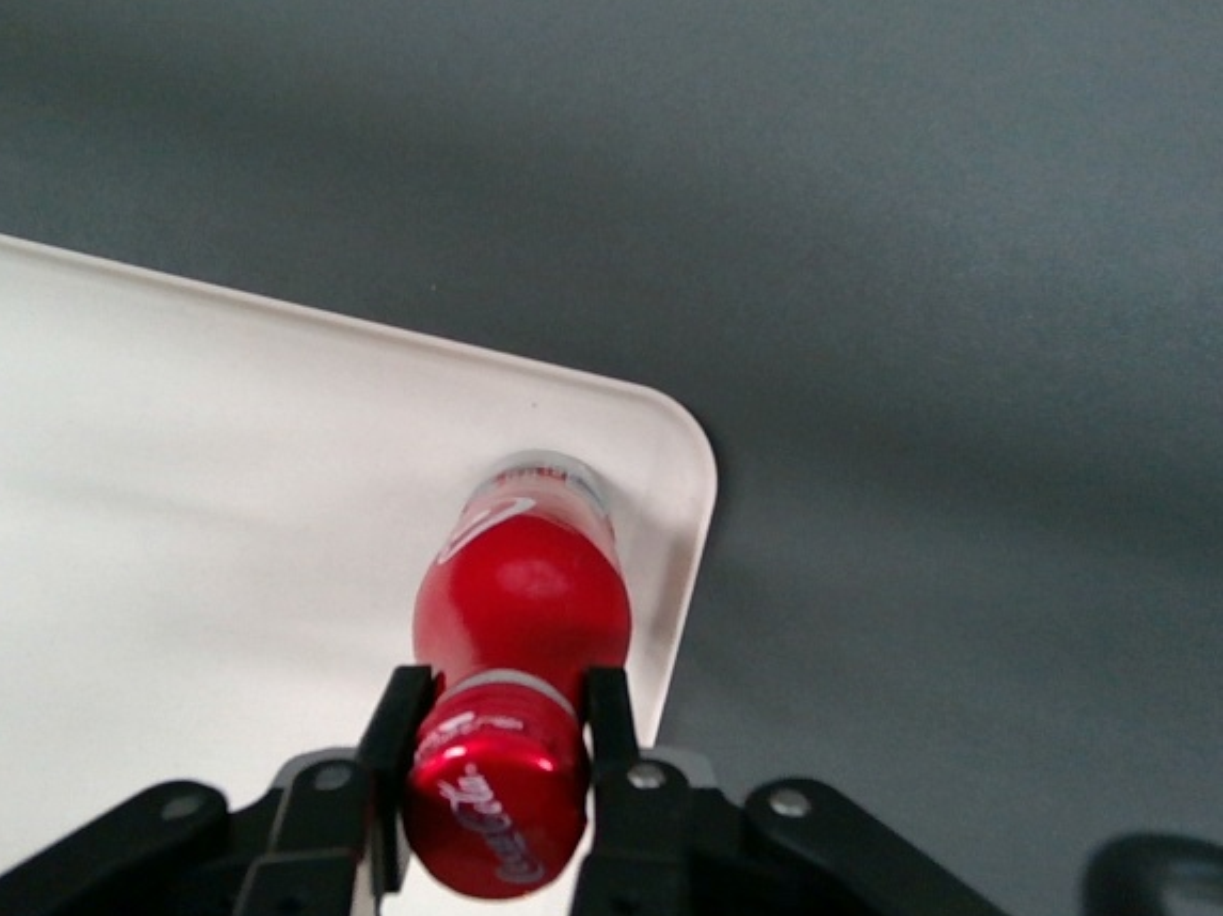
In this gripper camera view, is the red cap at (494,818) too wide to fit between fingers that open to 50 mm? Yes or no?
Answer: no
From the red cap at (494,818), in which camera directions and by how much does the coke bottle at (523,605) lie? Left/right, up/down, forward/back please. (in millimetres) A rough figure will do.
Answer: right: 3 mm, up: 20 mm and forward: 46 mm
